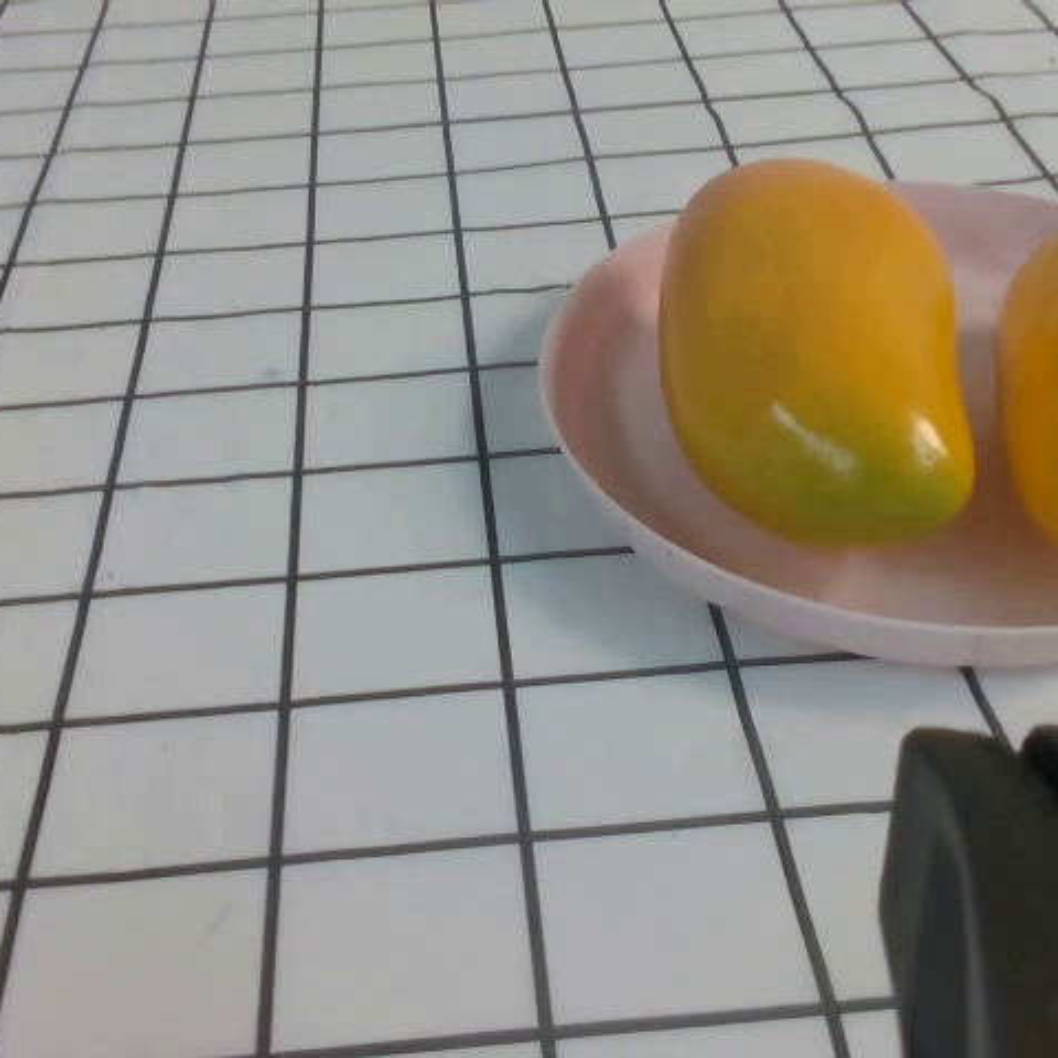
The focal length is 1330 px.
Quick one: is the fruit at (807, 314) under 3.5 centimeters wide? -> No
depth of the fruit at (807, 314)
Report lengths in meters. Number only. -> 0.285
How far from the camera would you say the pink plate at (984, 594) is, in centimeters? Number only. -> 29.8
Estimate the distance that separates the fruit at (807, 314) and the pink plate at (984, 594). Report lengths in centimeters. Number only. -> 7.4
